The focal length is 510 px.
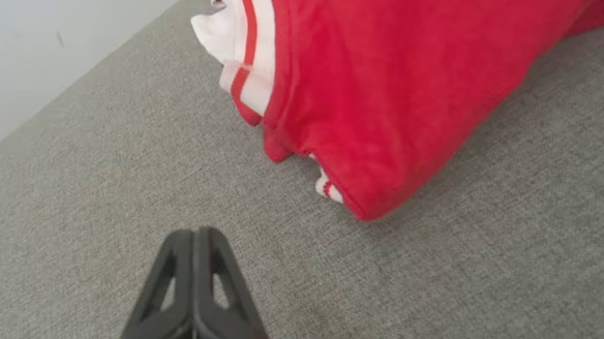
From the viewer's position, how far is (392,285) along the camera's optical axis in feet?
0.508

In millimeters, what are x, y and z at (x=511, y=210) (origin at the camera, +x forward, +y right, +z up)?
(157, 59, -12)

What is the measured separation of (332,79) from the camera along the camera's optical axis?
16.2 cm

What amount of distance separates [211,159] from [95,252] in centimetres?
6.7

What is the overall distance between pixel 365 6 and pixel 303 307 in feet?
0.300

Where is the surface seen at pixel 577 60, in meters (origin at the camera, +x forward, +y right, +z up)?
(0.182, 0.086, 0.034)

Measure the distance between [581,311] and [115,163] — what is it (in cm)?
21.2

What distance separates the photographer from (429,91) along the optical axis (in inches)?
5.84

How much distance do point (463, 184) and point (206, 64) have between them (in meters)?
0.168

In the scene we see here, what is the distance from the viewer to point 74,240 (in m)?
0.229

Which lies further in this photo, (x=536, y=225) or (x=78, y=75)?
(x=78, y=75)

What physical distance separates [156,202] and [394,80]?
0.120 m

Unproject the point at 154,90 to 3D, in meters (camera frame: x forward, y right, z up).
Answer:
(0.298, -0.087, 0.047)

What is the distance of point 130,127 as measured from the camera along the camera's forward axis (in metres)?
0.280

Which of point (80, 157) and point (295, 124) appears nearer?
point (295, 124)

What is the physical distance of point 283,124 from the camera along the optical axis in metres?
0.156

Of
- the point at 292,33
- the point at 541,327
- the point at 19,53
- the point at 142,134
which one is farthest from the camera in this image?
the point at 19,53

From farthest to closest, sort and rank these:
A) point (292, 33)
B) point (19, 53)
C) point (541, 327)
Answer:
point (19, 53) > point (292, 33) > point (541, 327)

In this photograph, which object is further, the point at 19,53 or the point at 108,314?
the point at 19,53

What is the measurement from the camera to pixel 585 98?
0.171 meters

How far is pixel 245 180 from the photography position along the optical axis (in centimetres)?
20.6

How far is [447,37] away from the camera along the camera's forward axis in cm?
15.2

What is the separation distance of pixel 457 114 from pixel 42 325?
17.8 centimetres
